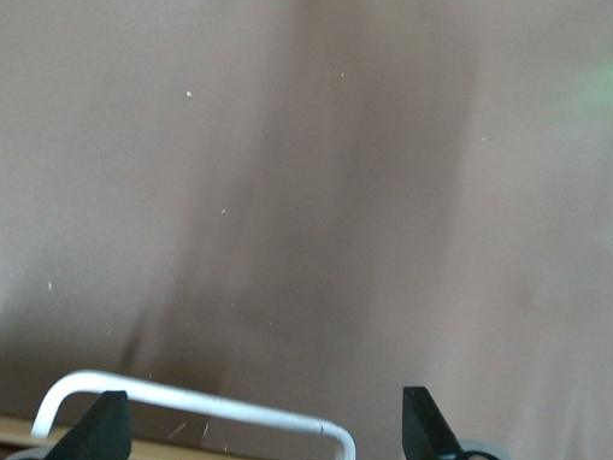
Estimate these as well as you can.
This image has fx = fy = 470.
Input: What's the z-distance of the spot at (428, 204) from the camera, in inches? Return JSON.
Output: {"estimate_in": 18.7}
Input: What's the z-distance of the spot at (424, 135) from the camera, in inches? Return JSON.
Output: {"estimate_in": 18.8}
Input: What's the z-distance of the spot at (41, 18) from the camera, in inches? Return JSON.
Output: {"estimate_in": 14.1}
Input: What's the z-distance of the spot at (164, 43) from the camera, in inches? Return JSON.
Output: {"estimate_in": 15.4}
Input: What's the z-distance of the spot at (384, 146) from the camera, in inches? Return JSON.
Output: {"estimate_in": 18.1}
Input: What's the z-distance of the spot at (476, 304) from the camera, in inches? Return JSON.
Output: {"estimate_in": 19.1}
